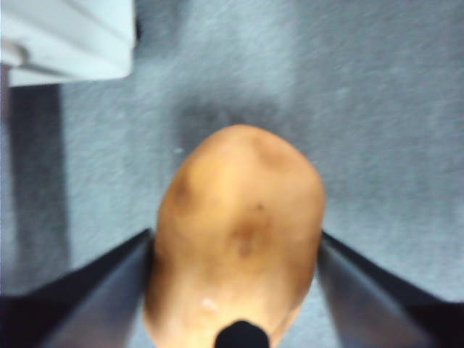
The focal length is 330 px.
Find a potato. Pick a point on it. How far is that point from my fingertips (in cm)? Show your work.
Where the fingertips would meet: at (237, 236), depth ≈ 13.4 cm
Potato: at (237, 237), depth ≈ 9.3 cm
Ahead = object depth − fingertip depth = 9.3 − 13.4 = -4.1 cm
Right of the fingertips ≈ 0.0 cm
Down from the fingertips ≈ -0.8 cm
Total distance = √(ahead² + right² + down²) = √((-4.1)² + 0.0² + (-0.8)²) = 4.2 cm
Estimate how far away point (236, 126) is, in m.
0.12
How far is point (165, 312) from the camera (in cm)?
10.1
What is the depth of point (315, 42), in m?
0.15
